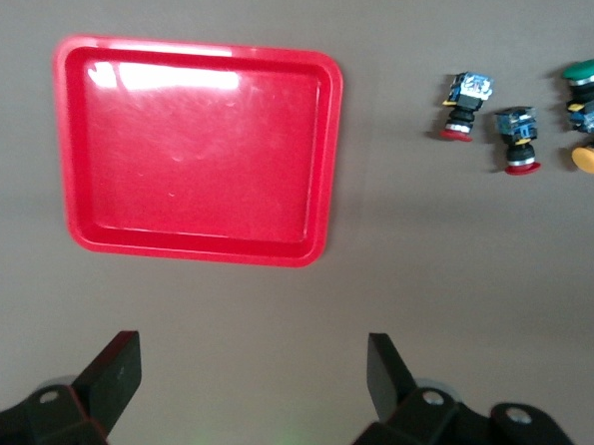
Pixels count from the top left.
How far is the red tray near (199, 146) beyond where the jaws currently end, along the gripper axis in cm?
33.6
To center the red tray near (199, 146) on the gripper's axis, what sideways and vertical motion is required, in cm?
left by 9.1, up by 11.4
